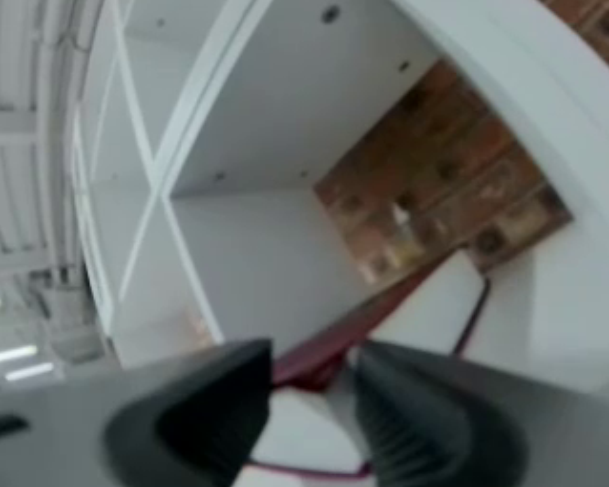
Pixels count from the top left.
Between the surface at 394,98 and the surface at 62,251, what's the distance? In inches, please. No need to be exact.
Roughly 85 in.
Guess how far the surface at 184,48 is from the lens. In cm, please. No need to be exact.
Roughly 37 cm from the viewpoint.
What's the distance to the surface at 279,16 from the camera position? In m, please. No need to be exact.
It's roughly 0.14 m from the lens.
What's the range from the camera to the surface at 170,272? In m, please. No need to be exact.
The depth is 0.48 m.
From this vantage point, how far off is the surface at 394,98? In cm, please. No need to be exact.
Roughly 28 cm.
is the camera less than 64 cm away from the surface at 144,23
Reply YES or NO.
YES.
